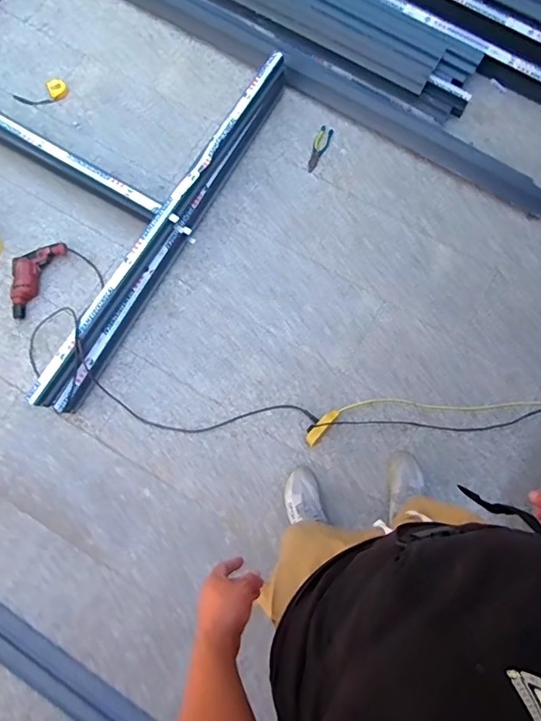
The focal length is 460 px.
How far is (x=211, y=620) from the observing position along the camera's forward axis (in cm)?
58.7

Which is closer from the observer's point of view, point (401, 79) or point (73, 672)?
point (73, 672)

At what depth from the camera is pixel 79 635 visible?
144.8cm

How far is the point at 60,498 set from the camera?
1.515m

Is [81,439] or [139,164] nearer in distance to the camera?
[81,439]

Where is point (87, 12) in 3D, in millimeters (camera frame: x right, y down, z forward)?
(-744, -1420, 1853)

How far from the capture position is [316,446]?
149.8cm

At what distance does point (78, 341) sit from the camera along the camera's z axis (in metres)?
1.412

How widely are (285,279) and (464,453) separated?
2.720 feet

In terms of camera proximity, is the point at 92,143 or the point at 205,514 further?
the point at 92,143

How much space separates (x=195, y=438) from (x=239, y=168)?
38.18 inches

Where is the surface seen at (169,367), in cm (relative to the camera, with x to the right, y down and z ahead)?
(-33.5, 2.2, 156.2)

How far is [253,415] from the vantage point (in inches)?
60.37

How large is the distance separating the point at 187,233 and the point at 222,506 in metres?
0.901

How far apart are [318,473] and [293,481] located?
0.298ft

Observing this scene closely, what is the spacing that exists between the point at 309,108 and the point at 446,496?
1479mm

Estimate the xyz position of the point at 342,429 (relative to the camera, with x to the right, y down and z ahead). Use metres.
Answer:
(0.237, 0.223, 1.506)

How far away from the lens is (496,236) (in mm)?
1611

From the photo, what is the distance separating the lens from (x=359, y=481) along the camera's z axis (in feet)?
4.904

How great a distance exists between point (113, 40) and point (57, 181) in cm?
66.3

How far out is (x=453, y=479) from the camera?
1.470 m
